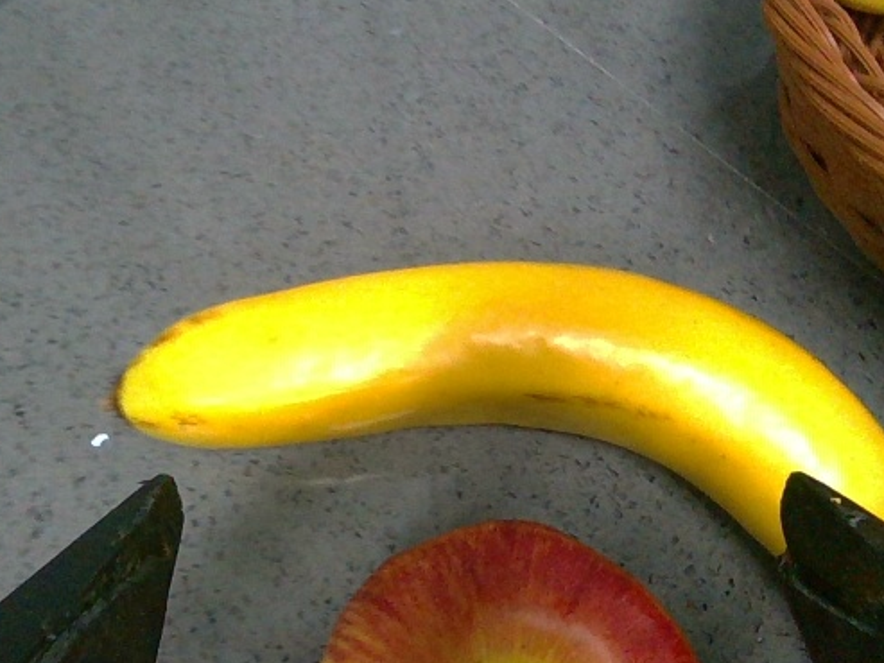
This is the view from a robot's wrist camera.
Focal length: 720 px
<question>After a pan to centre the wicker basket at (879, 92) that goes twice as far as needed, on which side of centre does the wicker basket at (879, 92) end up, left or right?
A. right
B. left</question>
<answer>B.</answer>
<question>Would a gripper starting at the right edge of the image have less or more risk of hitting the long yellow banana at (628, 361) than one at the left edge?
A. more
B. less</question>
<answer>A.</answer>
